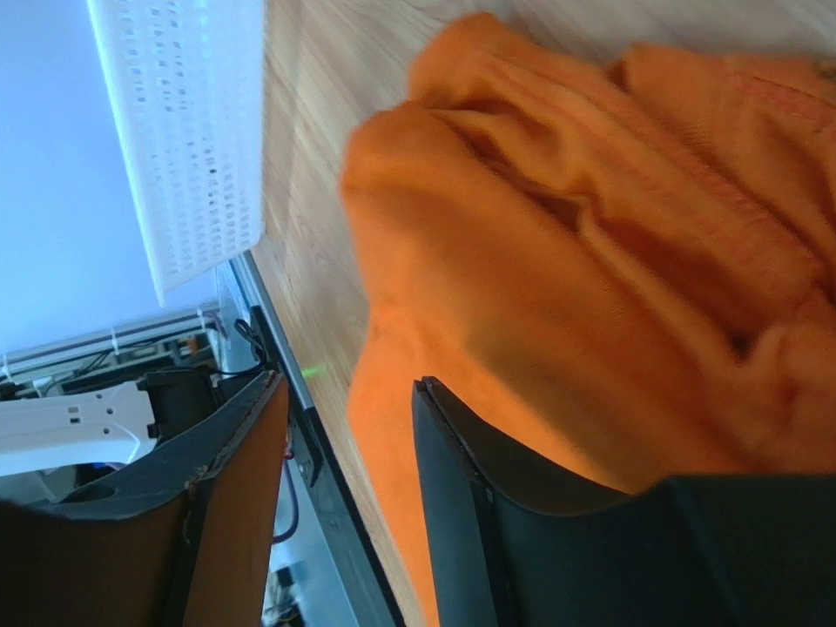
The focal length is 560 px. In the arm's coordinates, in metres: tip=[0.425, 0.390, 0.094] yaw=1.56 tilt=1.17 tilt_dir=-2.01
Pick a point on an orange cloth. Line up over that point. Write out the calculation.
Orange cloth: at (632, 220)
Spot straight below the gripper: (448, 348)
Offset right in the image ≈ 0.035 m
Offset up in the image ≈ 0.045 m
Image right, in the arm's axes = (cos(yaw), sin(yaw)) = (cos(1.56), sin(1.56)) = (0.011, 1.000)
Image up, in the arm's axes = (-sin(yaw), cos(yaw)) = (-1.000, 0.011)
Move = offset right × image right + offset up × image up = 0.035 × (0.011, 1.000) + 0.045 × (-1.000, 0.011) = (-0.045, 0.035) m
Target = tip + move = (0.425, 0.390) + (-0.045, 0.035) = (0.380, 0.425) m
Length of the move = √((-0.045)² + 0.035²) = 0.057 m
Lined up before the move (within 0.02 m)? 0.057 ≥ 0.02, so no
